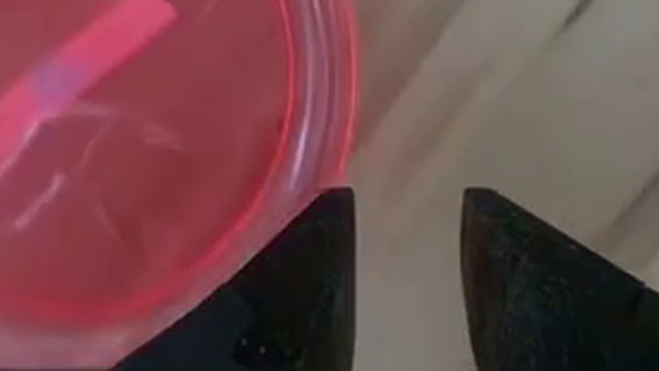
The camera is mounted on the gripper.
* **depth to the pink plate located at x=46, y=68:** 0.19 meters.
* **the surface at x=398, y=159 depth from viewpoint:** 0.18 meters.
* **distance between the pink plate located at x=46, y=68 and the surface at x=398, y=159:** 0.09 meters.
* **the surface at x=439, y=367 depth estimate:** 0.19 meters.
* **the surface at x=236, y=238 camera distance:** 0.19 meters.
